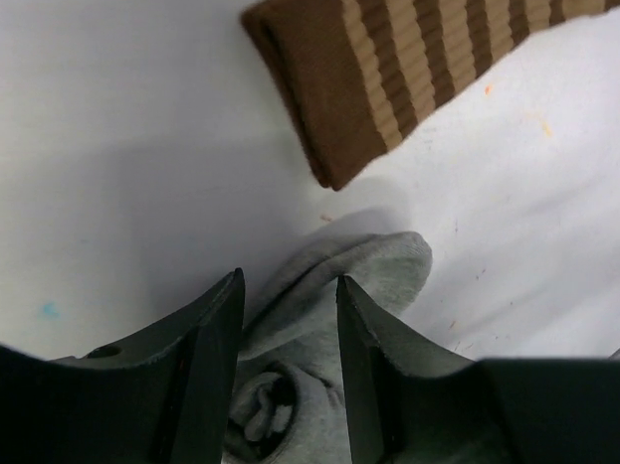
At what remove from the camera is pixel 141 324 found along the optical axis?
0.452 feet

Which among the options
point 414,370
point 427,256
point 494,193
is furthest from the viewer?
point 494,193

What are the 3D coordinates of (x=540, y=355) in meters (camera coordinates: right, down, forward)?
(0.235, 0.125, 0.393)

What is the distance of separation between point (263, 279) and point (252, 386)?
0.139 ft

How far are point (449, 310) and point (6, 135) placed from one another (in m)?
0.243

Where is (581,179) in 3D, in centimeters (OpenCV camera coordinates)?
(20.3, -3.9, 29.1)

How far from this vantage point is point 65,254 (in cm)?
11.6

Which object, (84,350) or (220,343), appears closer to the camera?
(220,343)

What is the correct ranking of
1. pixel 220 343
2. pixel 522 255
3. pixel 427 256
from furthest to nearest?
pixel 522 255 > pixel 427 256 > pixel 220 343

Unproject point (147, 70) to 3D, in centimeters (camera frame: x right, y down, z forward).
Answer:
(-4.6, -4.6, 11.0)

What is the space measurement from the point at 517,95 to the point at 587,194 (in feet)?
0.496

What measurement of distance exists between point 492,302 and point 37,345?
0.906 feet

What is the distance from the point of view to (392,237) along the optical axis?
184mm

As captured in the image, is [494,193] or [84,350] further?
[494,193]

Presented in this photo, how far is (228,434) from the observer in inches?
5.87

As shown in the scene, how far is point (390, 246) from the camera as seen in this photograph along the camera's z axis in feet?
0.587

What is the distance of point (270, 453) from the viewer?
146 mm

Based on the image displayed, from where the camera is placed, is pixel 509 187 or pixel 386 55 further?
pixel 509 187

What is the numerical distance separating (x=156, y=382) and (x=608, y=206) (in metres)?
0.402

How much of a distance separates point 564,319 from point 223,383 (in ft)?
1.314

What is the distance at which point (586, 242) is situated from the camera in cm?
34.5

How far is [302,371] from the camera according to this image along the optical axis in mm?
169

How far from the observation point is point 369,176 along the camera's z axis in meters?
0.172
